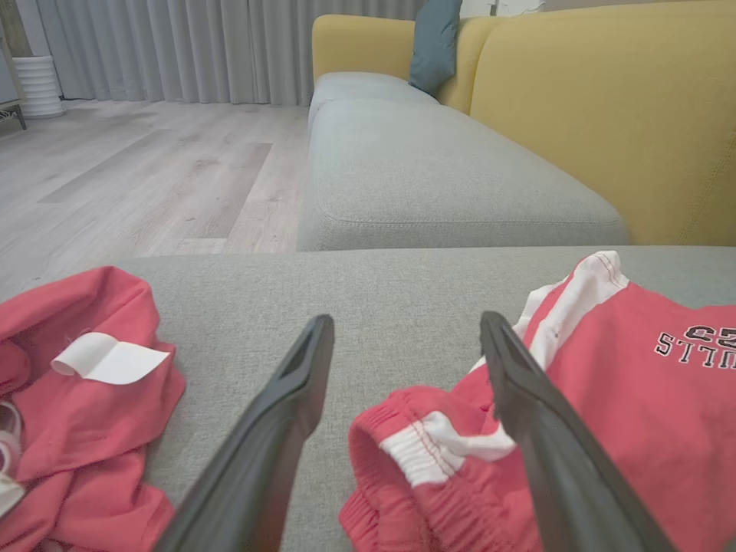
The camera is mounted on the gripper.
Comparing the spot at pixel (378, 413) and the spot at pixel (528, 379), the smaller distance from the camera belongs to the spot at pixel (528, 379).
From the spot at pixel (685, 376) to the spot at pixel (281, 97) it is 383.9 centimetres.
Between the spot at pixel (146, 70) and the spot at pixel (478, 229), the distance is 376.3 centimetres.
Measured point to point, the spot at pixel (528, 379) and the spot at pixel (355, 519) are 10.8 centimetres apart.
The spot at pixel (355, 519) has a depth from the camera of 14.3 centimetres.
